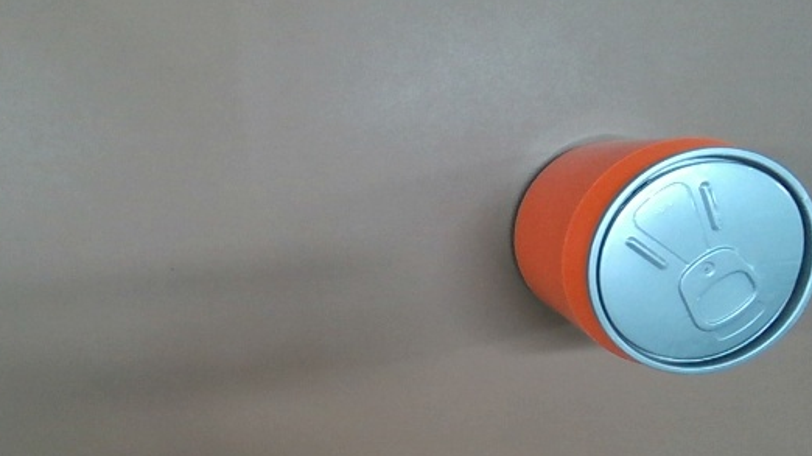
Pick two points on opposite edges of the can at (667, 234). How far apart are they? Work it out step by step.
True size ≈ 16.7 cm
Endpoints: (667, 139), (667, 369)
Size in pixels = 369 − 139 = 230 px
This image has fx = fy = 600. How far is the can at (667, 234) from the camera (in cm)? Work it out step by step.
Distance from the camera = focal length × true size ÷ size in pixels = 600 × 16.7 ÷ 230 = 43.6 cm
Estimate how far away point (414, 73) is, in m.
0.58
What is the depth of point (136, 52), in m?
0.58
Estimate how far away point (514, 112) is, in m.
0.59
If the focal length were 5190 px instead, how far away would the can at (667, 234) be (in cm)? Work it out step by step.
Distance from the camera = focal length × true size ÷ size in pixels = 5190 × 16.7 ÷ 230 = 376.8 cm
